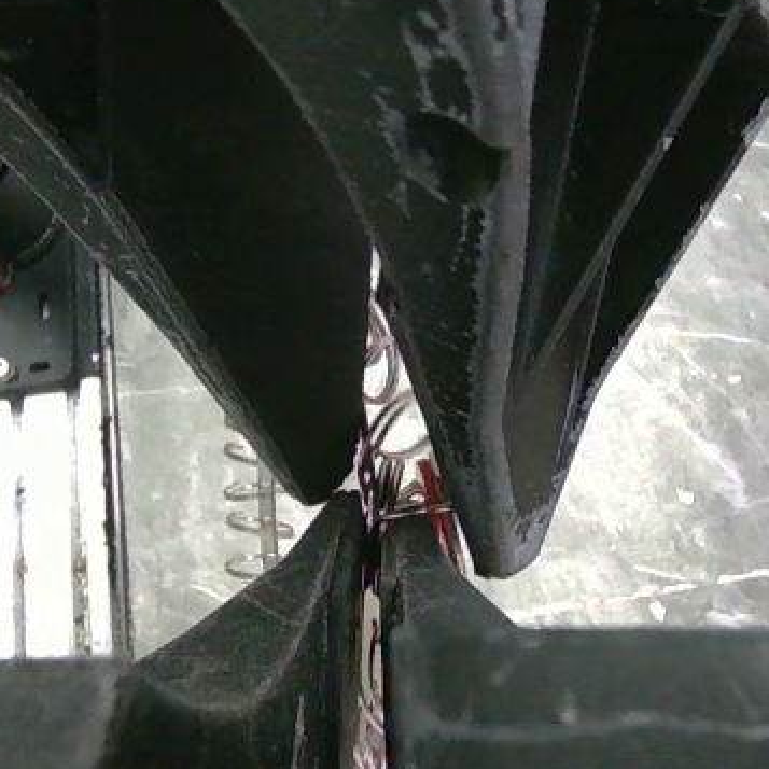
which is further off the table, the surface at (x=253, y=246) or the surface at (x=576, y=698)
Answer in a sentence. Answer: The one that's higher is the surface at (x=576, y=698).
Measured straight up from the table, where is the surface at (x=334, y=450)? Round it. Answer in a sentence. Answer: The surface at (x=334, y=450) is 29 centimetres above the table.
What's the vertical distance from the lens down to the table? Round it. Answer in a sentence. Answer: The camera is 43 centimetres above the table.
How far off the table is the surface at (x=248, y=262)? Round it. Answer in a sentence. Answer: The surface at (x=248, y=262) is 32 centimetres above the table.
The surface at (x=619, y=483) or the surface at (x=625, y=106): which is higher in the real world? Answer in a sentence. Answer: The one that's higher is the surface at (x=625, y=106).
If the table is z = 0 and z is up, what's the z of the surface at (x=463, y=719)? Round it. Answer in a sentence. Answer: Relative to the table, the height of the surface at (x=463, y=719) is 39 centimetres.
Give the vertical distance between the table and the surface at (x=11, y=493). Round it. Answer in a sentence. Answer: Measured up from the table, the surface at (x=11, y=493) is at 0 centimetres.
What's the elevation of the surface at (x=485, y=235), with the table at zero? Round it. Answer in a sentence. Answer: Relative to the table, the height of the surface at (x=485, y=235) is 36 centimetres.
